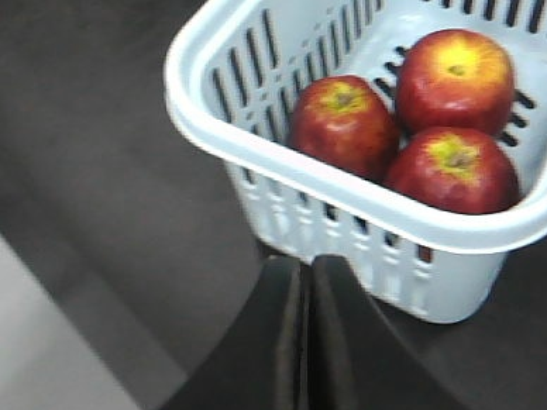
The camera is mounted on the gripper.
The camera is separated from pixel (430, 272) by 33 centimetres.
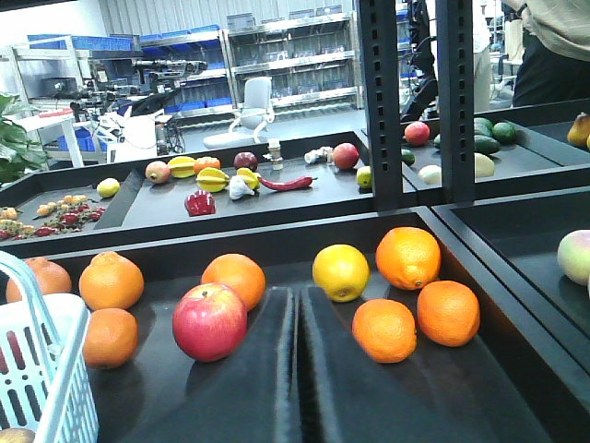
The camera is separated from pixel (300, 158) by 155 centimetres.
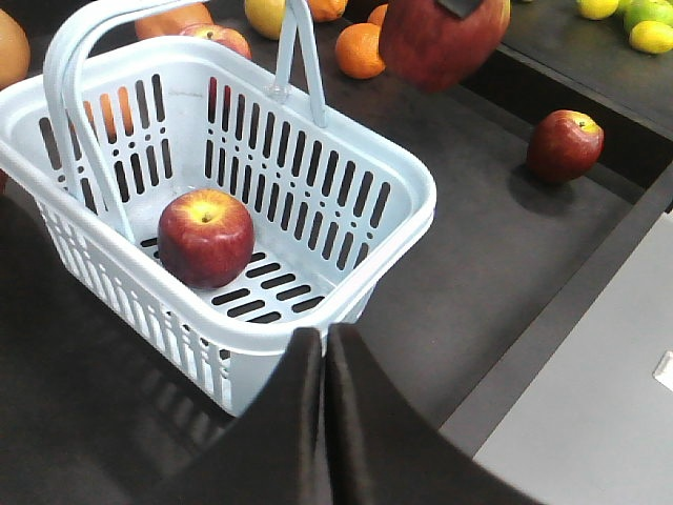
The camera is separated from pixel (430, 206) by 35 centimetres.
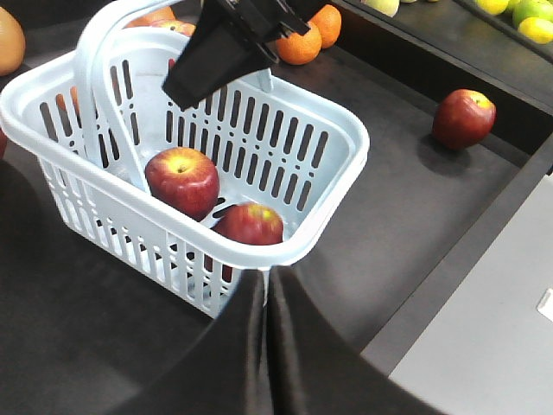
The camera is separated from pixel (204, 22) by 25 centimetres.
